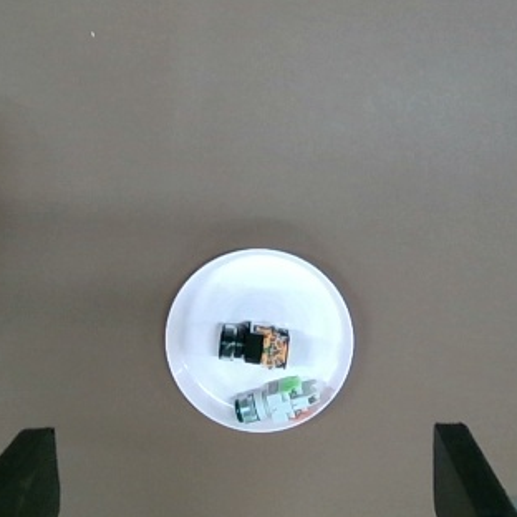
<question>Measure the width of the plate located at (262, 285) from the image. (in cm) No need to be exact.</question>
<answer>18cm</answer>
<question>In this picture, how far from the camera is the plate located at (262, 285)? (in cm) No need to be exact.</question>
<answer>64cm</answer>
